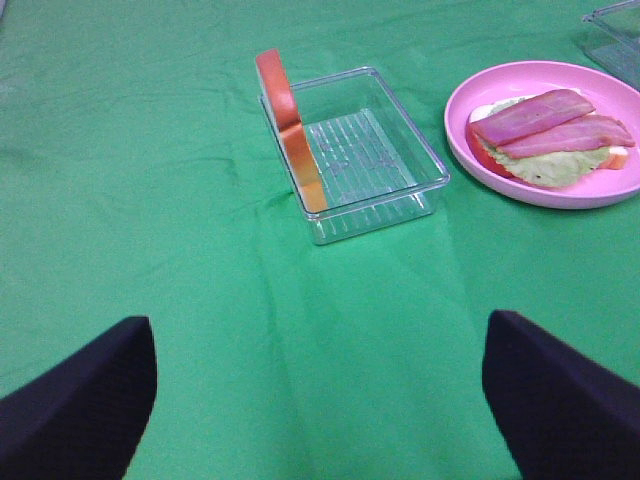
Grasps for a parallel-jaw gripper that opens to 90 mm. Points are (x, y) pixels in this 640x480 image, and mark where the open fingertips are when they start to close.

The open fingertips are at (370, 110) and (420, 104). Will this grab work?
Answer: No

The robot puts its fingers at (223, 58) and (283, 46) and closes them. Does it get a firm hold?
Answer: No

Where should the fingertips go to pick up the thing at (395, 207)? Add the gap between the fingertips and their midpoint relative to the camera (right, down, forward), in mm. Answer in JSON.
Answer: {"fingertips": [[242, 89], [299, 78]], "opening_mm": 51, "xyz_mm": [-41, -117, 432]}

